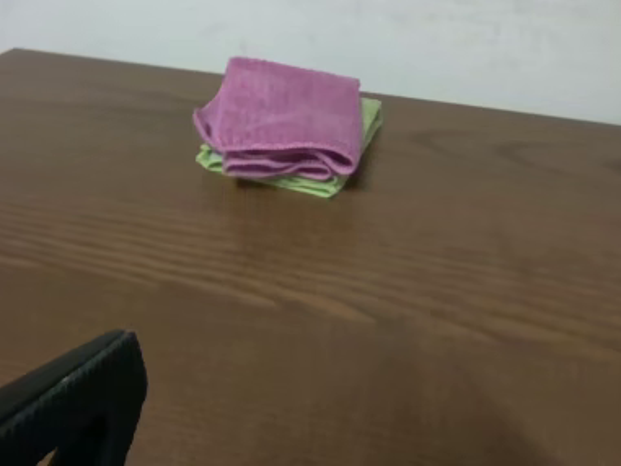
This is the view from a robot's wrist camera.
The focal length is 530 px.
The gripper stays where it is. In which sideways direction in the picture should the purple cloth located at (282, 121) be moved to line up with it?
Right

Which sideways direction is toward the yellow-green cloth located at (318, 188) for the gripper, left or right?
Left

